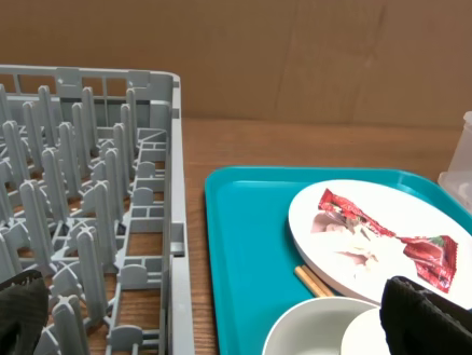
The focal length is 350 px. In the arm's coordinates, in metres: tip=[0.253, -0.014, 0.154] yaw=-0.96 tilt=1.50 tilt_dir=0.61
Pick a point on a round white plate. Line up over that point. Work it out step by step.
Round white plate: at (403, 214)
Spot straight below the gripper: below the picture
Gap right in the picture ≈ 0.223 m
Gap up in the picture ≈ 0.248 m
Picture right, in the arm's axes = (cos(yaw), sin(yaw)) = (cos(-0.96), sin(-0.96)) = (0.574, -0.819)
Picture up, in the arm's axes = (-sin(yaw), cos(yaw)) = (0.819, 0.574)
Move = gap right · picture right + gap up · picture up = 0.223 · (0.574, -0.819) + 0.248 · (0.819, 0.574) = (0.331, -0.040) m
Target = tip + move = (0.253, -0.014) + (0.331, -0.040) = (0.584, -0.054) m
Length of the move = √(0.331² + (-0.040)²) = 0.333 m
Lined up before the move (within 0.02 m)? 0.333 ≥ 0.02, so no
